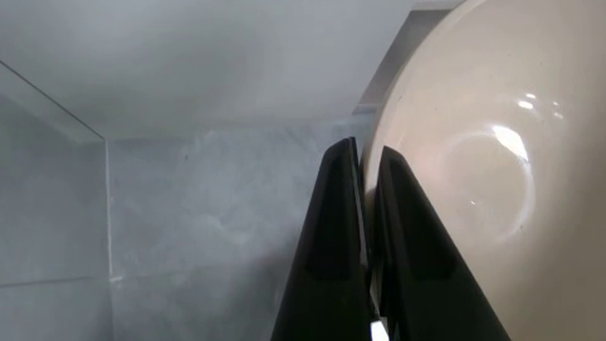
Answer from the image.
Not the pixel distance, the real one: how far is the surface at <97, 91> from the surface at <292, 193>?
Answer:
378 millimeters
From where this photo was taken, how far away is the surface at <263, 178>?
Answer:
766 millimeters
In the actual world, the surface at <297, 52> is how far from the surface at <263, 178>?
Answer:
348 millimeters
